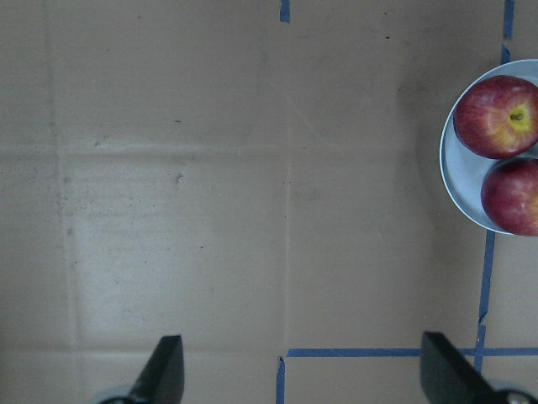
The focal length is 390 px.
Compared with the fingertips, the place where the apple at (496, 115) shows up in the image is higher.
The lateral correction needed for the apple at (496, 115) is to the right.
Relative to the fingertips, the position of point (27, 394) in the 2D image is lower.
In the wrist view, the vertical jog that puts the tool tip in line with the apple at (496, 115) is 11.7 cm up.
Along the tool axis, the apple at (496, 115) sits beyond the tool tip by 21.0 cm.
